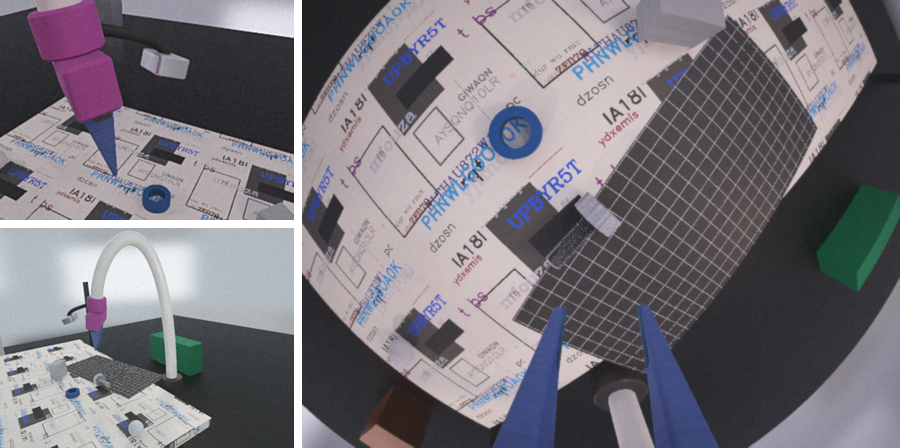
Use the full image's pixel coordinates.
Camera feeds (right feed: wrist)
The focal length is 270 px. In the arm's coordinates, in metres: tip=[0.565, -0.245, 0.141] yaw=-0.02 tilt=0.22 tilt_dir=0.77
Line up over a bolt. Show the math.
Bolt: at (584, 229)
Spot straight below the gripper: (577, 227)
Gap right in the image ≈ 0.007 m
Gap up in the image ≈ -0.001 m
Image right, in the arm's axes = (cos(yaw), sin(yaw)) = (cos(-0.02), sin(-0.02)) = (1.000, -0.020)
Image up, in the arm's axes = (-sin(yaw), cos(yaw)) = (0.020, 1.000)
Move = gap right * image right + gap up * image up = 0.007 * (1.000, -0.020) + (-0.001) * (0.020, 1.000) = (0.007, -0.001) m
Goal = tip + move = (0.565, -0.245) + (0.007, -0.001) = (0.572, -0.246) m
Distance to move = sqrt(0.007^2 + (-0.001)^2) = 0.007 m
Lined up to begin with (within 0.02 m)? 0.007 < 0.02, so yes
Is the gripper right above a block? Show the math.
Block: at (680, 20)
Spot straight below the gripper: (577, 227)
Gap right in the image ≈ 0.098 m
Gap up in the image ≈ 0.207 m
Image right, in the arm's axes = (cos(yaw), sin(yaw)) = (cos(-0.02), sin(-0.02)) = (1.000, -0.020)
Image up, in the arm's axes = (-sin(yaw), cos(yaw)) = (0.020, 1.000)
Move = gap right * image right + gap up * image up = 0.098 * (1.000, -0.020) + 0.207 * (0.020, 1.000) = (0.102, 0.205) m
Goal = tip + move = (0.565, -0.245) + (0.102, 0.205) = (0.667, -0.040) m
Distance to move = sqrt(0.102^2 + 0.205^2) = 0.229 m
Lined up (within 0.02 m)? 0.229 >= 0.02, so no
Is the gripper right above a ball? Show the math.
Ball: at (401, 353)
Spot straight below the gripper: (577, 227)
Gap right in the image ≈ -0.263 m
Gap up in the image ≈ -0.163 m
Image right, in the arm's axes = (cos(yaw), sin(yaw)) = (cos(-0.02), sin(-0.02)) = (1.000, -0.020)
Image up, in the arm's axes = (-sin(yaw), cos(yaw)) = (0.020, 1.000)
Move = gap right * image right + gap up * image up = -0.263 * (1.000, -0.020) + (-0.163) * (0.020, 1.000) = (-0.266, -0.158) m
Goal = tip + move = (0.565, -0.245) + (-0.266, -0.158) = (0.299, -0.403) m
Distance to move = sqrt((-0.266)^2 + (-0.158)^2) = 0.309 m
Lined up (within 0.02 m)? 0.309 >= 0.02, so no
